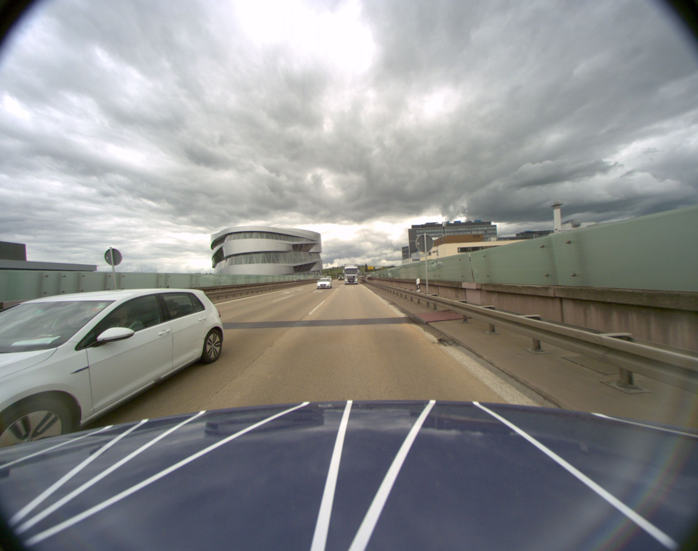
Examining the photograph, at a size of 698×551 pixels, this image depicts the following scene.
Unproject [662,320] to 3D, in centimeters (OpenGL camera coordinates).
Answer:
(405, -55, -318)

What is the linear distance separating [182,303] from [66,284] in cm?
987

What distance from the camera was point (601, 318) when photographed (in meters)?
3.92

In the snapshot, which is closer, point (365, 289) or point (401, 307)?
point (401, 307)

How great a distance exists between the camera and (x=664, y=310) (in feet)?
9.96

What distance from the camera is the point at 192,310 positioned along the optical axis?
14.1ft

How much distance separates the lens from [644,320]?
3.39 meters

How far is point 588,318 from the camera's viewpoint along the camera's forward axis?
4.14m

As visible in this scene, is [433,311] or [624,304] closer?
[624,304]

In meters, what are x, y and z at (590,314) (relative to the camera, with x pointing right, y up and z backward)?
(4.04, -0.60, -4.11)

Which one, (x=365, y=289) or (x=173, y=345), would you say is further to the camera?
(x=365, y=289)

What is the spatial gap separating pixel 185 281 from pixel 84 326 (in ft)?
48.7

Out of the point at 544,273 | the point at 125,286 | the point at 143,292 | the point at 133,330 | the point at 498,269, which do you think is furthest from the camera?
the point at 143,292

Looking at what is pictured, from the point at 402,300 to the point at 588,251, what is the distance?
9.45 m

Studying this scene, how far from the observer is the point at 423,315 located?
893 cm

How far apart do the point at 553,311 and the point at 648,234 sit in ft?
6.71

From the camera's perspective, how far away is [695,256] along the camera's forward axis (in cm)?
279

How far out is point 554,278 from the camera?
16.0ft

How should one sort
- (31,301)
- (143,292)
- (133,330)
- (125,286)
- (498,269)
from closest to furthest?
(133,330) → (498,269) → (31,301) → (125,286) → (143,292)

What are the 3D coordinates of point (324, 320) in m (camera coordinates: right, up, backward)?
(-0.97, -1.61, -9.28)

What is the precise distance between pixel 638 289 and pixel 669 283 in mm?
357

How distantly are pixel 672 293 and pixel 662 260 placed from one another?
438 millimetres

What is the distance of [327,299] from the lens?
18.0m
